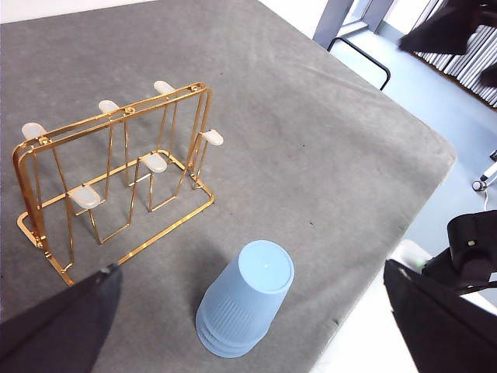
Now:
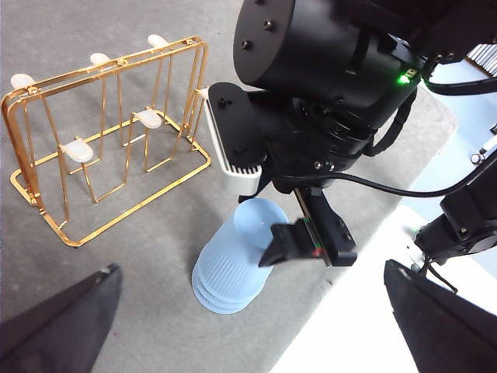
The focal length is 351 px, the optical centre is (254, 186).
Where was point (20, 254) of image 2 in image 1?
[25, 298]
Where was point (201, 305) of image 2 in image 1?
[206, 348]
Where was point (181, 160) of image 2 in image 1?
[185, 198]
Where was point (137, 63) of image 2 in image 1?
[144, 110]
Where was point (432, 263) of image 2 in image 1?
hidden
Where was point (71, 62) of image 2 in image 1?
[79, 105]
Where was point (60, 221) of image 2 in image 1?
[65, 263]
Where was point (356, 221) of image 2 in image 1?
[361, 256]
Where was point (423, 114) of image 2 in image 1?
[422, 146]
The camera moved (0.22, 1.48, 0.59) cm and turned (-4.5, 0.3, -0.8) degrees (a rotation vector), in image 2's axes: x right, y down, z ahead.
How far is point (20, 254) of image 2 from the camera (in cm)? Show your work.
In image 1: (25, 298)
Lens distortion: small
Without the rotation = (25, 298) rotated by (4.5, -0.3, 0.8) degrees = (26, 266)
Disparity in y = 266 - 254 = 12 px
Pixels from centre = 266 - 186 = 80 px
Depth = (focal length · move down - pixels from centre · move ahead) / disparity = (351 · 1.48 - 80 · 0.59) / 12 = (519.48 - 47.2) / 12 = 472.28 / 12 = 39.4 cm
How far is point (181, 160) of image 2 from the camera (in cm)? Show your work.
In image 1: (185, 198)
Lens distortion: small
Without the rotation = (185, 198) rotated by (4.5, -0.3, 0.8) degrees = (183, 169)
Disparity in y = 169 - 160 = 9 px, too small to triangulate
Depth by eye ≈ 53.6 cm
